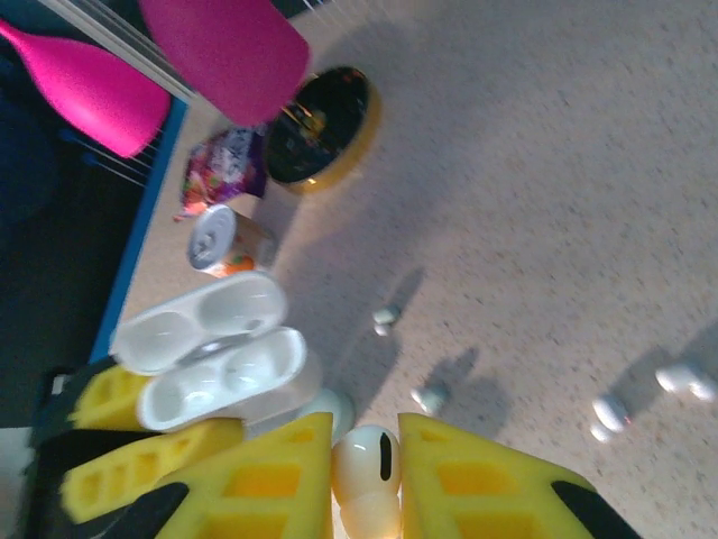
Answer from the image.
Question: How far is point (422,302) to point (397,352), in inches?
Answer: 1.8in.

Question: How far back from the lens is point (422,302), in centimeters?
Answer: 36.3cm.

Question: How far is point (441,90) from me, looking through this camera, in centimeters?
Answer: 42.7cm.

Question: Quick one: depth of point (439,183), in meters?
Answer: 0.392m.

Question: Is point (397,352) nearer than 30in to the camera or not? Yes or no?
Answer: Yes.

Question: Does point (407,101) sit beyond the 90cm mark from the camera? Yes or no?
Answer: No.

